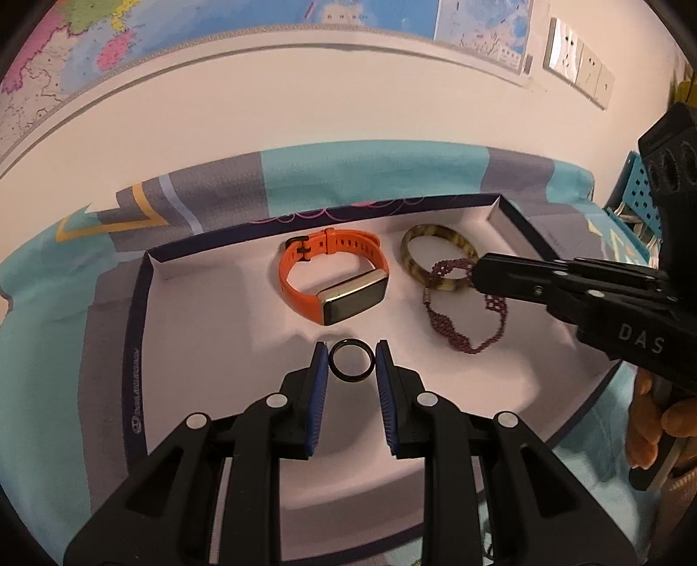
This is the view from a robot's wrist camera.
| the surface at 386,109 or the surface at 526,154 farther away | surface at 526,154 |
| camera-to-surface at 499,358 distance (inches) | 5.7 |
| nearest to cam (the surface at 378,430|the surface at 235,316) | surface at 378,430 |
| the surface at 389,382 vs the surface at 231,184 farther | surface at 231,184 |
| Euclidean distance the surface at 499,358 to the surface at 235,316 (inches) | 6.5 |
